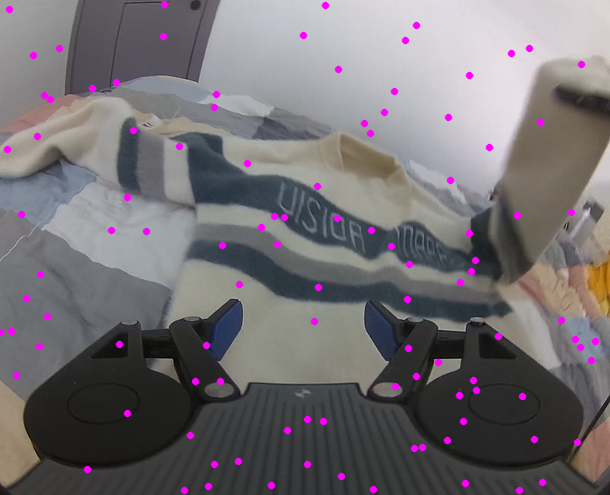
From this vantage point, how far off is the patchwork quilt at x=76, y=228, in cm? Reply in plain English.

Along the camera's viewing axis, the patchwork quilt at x=76, y=228 is 24.6 cm out.

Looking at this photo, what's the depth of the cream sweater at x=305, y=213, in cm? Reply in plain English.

The estimated depth of the cream sweater at x=305, y=213 from the camera is 35.9 cm.

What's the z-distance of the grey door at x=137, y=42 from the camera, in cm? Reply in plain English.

The grey door at x=137, y=42 has a depth from the camera of 93.8 cm.

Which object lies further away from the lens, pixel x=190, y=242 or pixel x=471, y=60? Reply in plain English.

Between pixel x=190, y=242 and pixel x=471, y=60, the object deeper in the scene is pixel x=471, y=60.

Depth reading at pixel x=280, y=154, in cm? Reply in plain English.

The depth of pixel x=280, y=154 is 48.8 cm.

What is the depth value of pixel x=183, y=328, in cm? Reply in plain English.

The distance from the camera to pixel x=183, y=328 is 9.2 cm.

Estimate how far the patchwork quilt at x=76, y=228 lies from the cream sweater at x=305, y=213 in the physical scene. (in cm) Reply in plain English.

The distance separating the cream sweater at x=305, y=213 and the patchwork quilt at x=76, y=228 is roughly 27.6 cm.

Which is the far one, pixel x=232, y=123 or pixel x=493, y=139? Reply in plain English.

Of pixel x=232, y=123 and pixel x=493, y=139, the more distant from the viewpoint is pixel x=493, y=139.

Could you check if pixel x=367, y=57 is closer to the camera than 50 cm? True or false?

false

